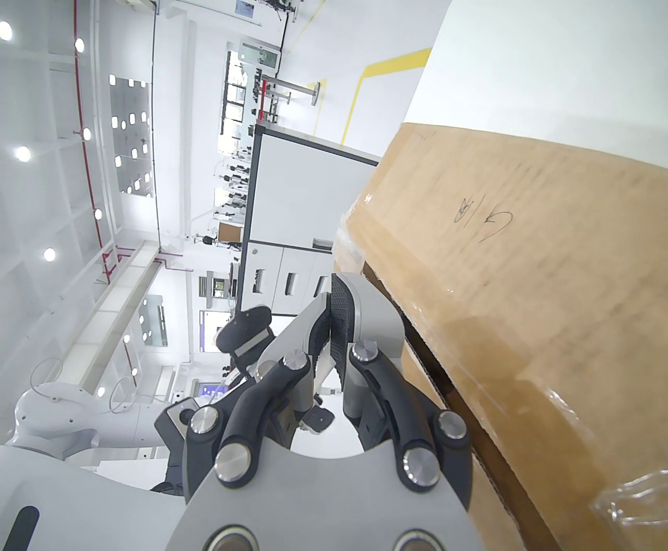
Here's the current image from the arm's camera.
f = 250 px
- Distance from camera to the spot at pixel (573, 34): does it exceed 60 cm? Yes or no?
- No.
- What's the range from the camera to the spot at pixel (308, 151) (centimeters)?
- ~76.1 cm.
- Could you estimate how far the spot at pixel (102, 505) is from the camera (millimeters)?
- ~308 mm.
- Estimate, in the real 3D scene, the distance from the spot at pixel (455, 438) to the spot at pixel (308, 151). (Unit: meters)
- ~0.816 m.
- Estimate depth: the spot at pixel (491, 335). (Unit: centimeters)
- ~12.5 cm.
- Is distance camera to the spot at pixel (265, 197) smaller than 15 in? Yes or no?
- No.
